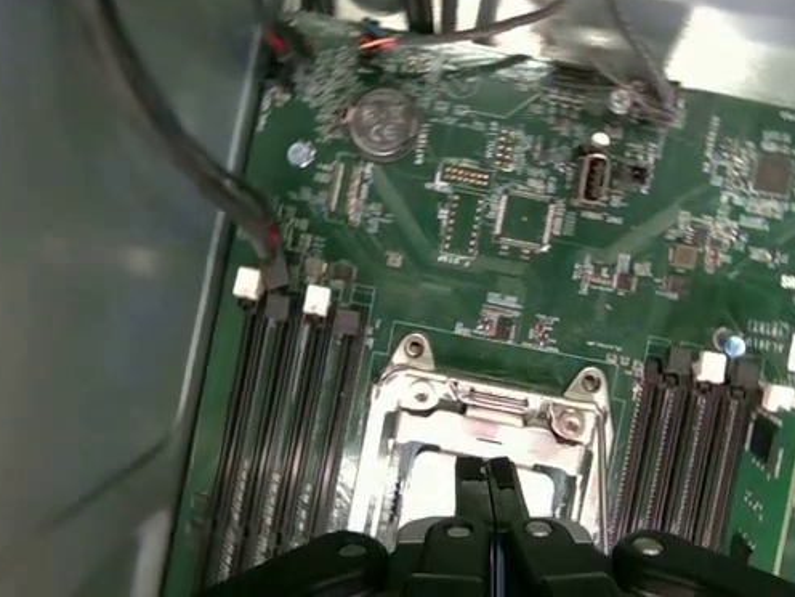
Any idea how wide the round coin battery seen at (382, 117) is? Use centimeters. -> That'd be about 2 cm.
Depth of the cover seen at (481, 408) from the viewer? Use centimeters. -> Looks like 19 cm.
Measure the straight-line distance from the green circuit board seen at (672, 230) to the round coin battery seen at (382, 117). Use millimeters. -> roughly 96 mm
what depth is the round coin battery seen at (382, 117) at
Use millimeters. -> It's roughly 192 mm from the lens.
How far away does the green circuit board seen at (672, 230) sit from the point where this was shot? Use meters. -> The green circuit board seen at (672, 230) sits about 0.20 m away.
